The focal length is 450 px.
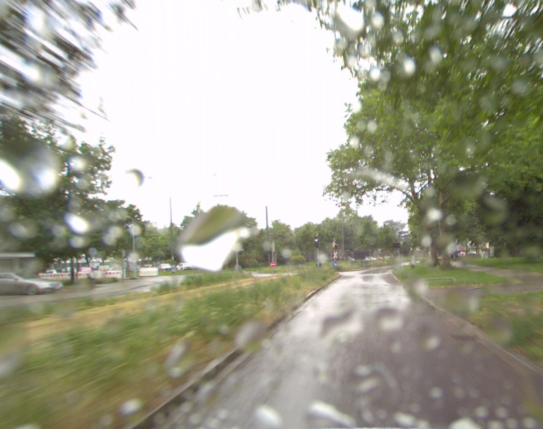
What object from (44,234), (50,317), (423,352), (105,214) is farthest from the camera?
(105,214)

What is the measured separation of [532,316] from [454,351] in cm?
335

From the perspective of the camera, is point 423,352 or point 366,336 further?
point 366,336

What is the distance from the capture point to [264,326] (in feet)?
31.3

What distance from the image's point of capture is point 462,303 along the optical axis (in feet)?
38.5

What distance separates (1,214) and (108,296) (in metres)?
19.1

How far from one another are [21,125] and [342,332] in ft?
21.4

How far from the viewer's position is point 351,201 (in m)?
36.3

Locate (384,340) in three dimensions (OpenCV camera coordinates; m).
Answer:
(2.06, 2.25, 7.80)

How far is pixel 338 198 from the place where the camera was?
117 ft

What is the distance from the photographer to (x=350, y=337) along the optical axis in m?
8.46

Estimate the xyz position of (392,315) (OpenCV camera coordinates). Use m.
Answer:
(3.20, 2.59, 11.30)

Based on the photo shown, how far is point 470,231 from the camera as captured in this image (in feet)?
244

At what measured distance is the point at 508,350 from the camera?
6.43m

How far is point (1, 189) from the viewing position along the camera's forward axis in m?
36.8

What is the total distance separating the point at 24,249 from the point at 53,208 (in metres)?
3.69

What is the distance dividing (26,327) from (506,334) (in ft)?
39.7

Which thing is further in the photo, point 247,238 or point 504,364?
point 247,238

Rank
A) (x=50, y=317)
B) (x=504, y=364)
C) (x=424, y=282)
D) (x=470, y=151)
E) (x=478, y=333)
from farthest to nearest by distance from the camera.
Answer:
(x=424, y=282)
(x=50, y=317)
(x=470, y=151)
(x=478, y=333)
(x=504, y=364)

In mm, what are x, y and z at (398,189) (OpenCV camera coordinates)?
(10285, -1997, 35033)

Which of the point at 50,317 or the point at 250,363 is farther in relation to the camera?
the point at 50,317

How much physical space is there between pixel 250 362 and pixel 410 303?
28.5 feet

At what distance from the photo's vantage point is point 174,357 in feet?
19.6
